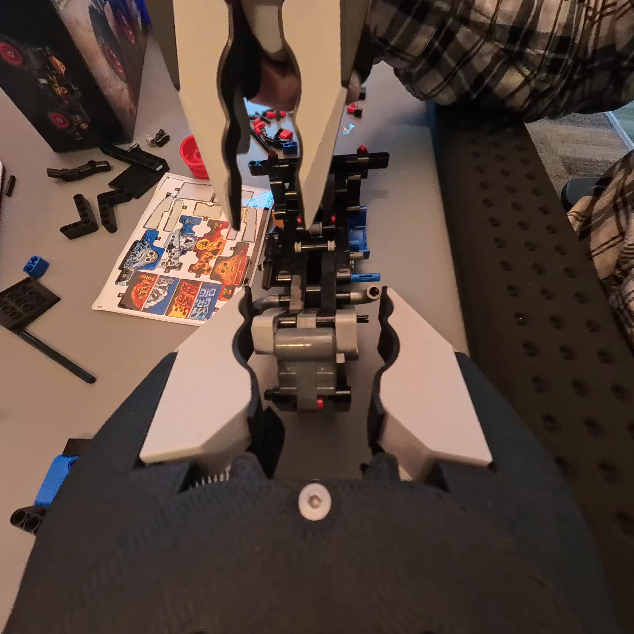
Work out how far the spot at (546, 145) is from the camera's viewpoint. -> 1.520 metres
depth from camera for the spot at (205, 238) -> 0.220 metres
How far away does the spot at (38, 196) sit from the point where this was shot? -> 0.231 metres
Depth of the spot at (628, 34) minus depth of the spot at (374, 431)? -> 0.135 metres
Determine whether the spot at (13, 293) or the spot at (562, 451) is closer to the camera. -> the spot at (562, 451)
